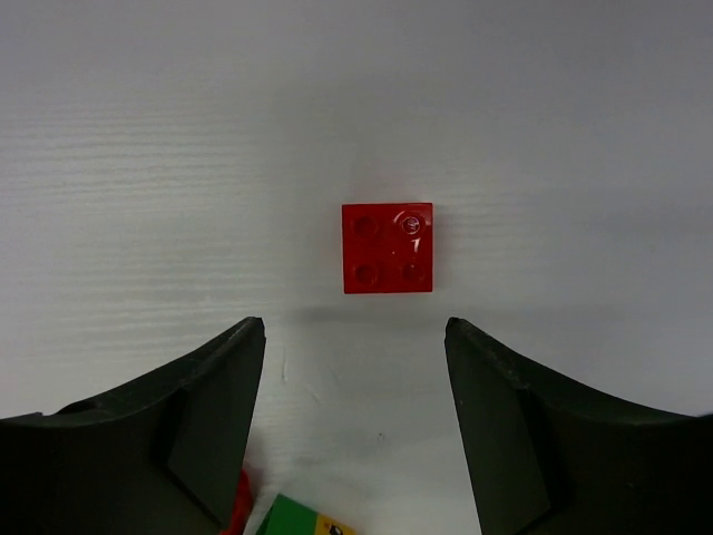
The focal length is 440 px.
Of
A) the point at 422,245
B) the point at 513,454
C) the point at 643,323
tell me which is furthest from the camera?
the point at 643,323

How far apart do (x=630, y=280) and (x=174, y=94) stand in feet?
0.633

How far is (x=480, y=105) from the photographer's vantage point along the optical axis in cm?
16.6

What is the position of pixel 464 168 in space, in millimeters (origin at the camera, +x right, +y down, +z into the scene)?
(43, -37, 169)

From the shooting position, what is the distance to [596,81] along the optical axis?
0.539ft

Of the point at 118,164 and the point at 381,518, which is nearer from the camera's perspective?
the point at 118,164

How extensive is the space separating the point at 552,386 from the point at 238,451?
0.084 meters

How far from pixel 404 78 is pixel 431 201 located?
4.7cm

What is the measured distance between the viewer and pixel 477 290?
0.176 m

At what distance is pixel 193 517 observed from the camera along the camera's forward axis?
0.290ft

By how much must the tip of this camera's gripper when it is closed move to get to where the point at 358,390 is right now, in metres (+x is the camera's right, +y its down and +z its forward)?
(0.002, 0.031, 0.033)

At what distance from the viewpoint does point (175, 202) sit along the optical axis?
172 millimetres

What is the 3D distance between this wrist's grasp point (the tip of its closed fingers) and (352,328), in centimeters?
3.0

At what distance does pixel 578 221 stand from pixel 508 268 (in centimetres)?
3.3

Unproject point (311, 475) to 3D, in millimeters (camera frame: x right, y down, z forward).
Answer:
(-18, 90, 188)

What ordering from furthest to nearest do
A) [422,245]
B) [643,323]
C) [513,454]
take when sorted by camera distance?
[643,323], [422,245], [513,454]

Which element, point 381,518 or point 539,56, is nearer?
point 539,56

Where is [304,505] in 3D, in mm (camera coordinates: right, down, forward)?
(-21, 104, 189)

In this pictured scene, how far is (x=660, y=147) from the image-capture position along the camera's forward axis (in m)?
0.167

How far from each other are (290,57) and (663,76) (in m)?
0.141

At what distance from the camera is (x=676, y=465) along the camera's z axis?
0.046 metres

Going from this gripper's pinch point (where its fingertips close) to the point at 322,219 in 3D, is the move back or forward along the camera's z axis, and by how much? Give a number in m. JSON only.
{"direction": "forward", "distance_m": 0.023}

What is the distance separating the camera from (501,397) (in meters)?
0.090

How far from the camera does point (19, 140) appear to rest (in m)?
0.169

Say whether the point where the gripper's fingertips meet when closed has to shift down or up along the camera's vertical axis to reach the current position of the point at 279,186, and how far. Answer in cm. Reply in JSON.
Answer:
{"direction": "up", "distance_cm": 5.1}

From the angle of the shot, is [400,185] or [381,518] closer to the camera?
[400,185]
